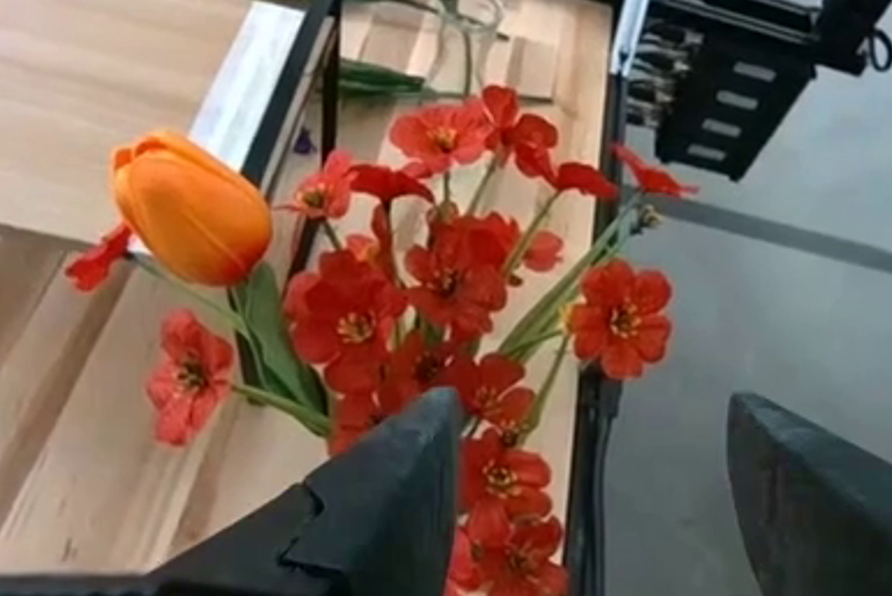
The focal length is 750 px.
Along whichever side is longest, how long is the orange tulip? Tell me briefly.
Around 44 mm long.
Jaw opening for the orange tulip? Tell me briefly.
roughly 29 mm
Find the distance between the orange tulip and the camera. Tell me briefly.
191 mm.
